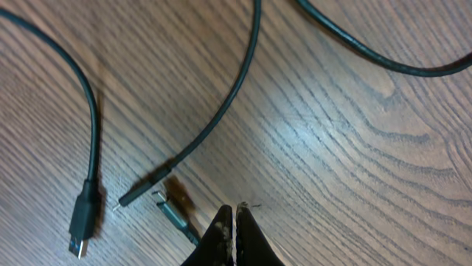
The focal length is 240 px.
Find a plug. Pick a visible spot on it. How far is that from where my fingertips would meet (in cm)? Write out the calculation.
Where the fingertips would meet: at (234, 218), depth ≈ 9.5 cm
Plug: at (81, 229), depth ≈ 14.5 cm
Forward = object depth − fingertip depth = 14.5 − 9.5 = 5.0 cm
Right of the fingertips ≈ -9.4 cm
Down from the fingertips ≈ 2.5 cm
Distance = √(forward² + right² + down²) = √(5.0² + (-9.4)² + 2.5²) = 10.9 cm
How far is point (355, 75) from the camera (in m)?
0.143
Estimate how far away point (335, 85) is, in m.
0.144
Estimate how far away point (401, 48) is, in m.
0.141
